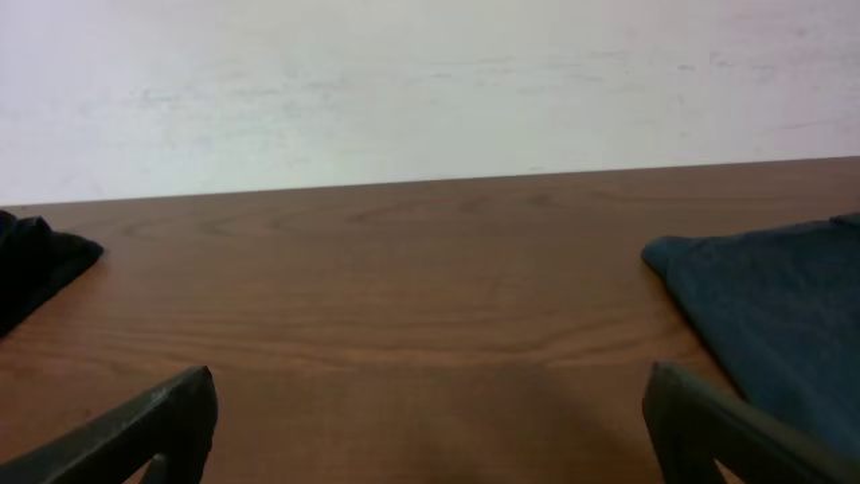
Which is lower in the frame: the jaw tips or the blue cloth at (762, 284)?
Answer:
the jaw tips
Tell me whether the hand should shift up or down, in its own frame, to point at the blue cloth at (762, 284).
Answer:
down
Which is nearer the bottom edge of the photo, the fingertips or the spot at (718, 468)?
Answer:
the spot at (718, 468)
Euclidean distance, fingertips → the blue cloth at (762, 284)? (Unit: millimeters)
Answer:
352 millimeters
